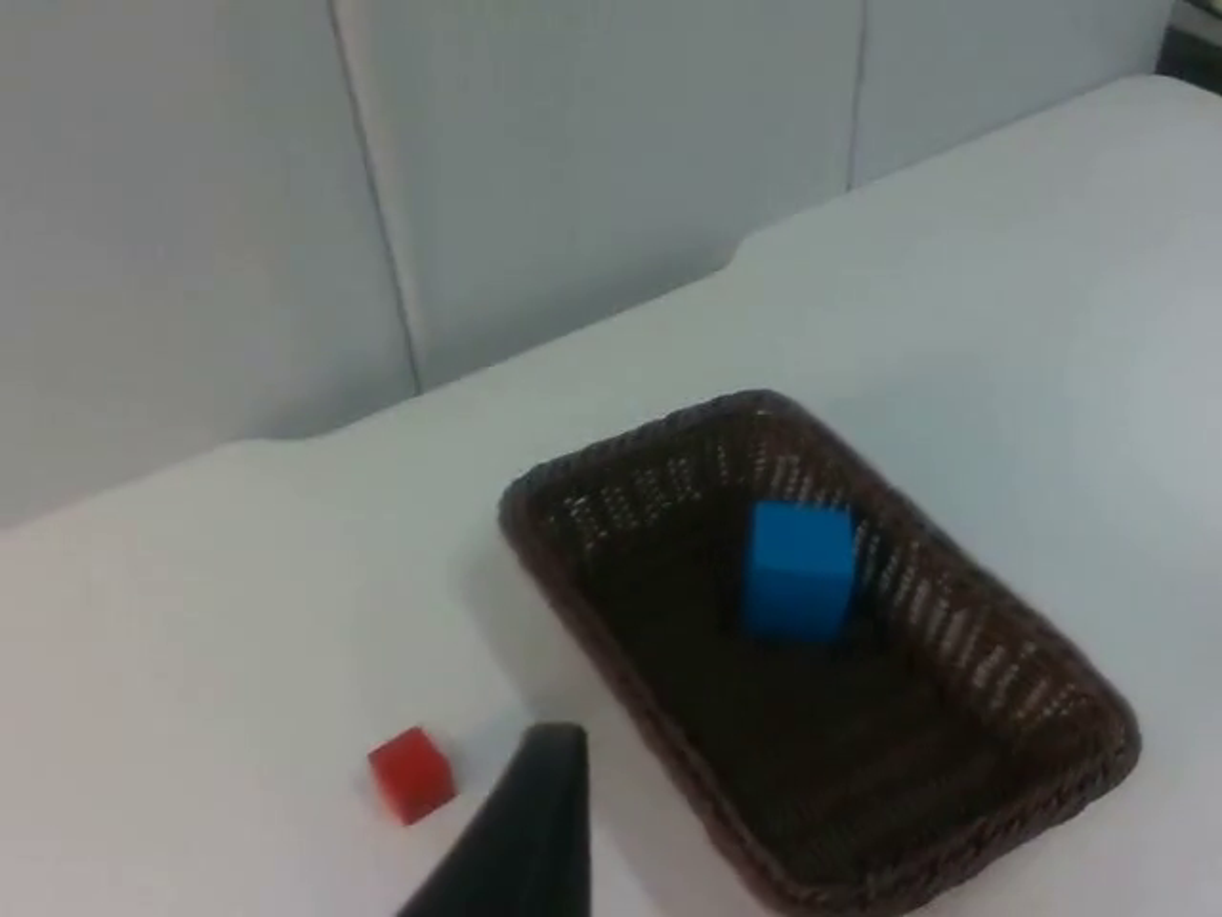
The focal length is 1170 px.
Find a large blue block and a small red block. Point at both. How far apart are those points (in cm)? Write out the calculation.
Large blue block: pixel (797, 568), depth ≈ 58.2 cm
Small red block: pixel (409, 774), depth ≈ 54.5 cm
Difference in the image plane ≈ 20.8 cm
Depth difference = 58.2 − 54.5 = 3.7 cm
Straight-line distance = √(difference in the image plane² + depth difference²) = √(20.8² + 3.7²) = 21.1 cm
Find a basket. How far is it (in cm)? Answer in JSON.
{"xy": [820, 669], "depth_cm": 60.3}
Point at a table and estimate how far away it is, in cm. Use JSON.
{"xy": [191, 631], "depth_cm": 65.2}
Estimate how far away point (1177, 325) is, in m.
0.82
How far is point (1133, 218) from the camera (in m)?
0.93
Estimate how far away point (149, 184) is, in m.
0.64
